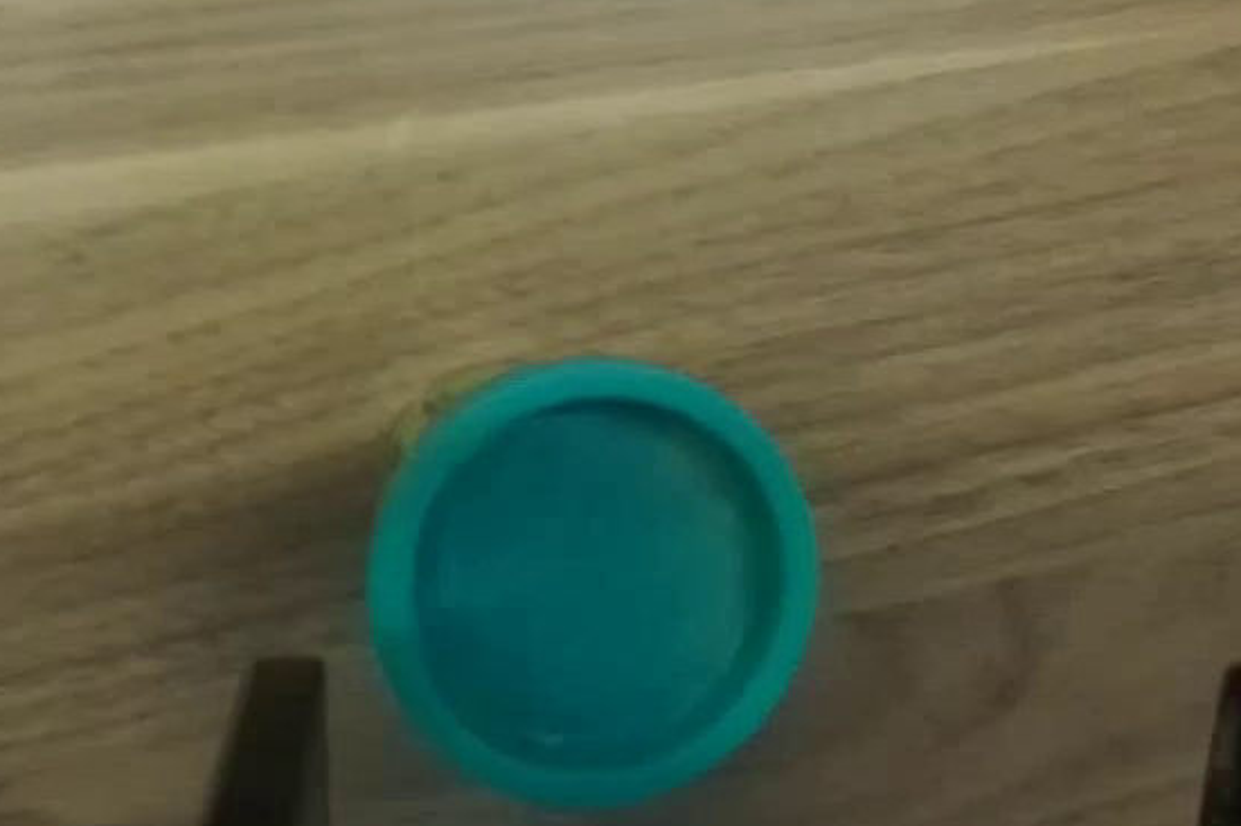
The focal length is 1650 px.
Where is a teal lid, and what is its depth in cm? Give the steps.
Pixel: (593, 584)
Opposite edges: (365, 586), (818, 586)
Size in the image = 818 - 365 = 453 px
Actual size ≈ 5.1 cm
Depth = focal length × actual size / size in the image = 1650 × 5.1 / 453 = 18.6 cm
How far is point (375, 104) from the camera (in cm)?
22.0
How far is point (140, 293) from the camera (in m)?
0.221
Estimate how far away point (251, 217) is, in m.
0.221
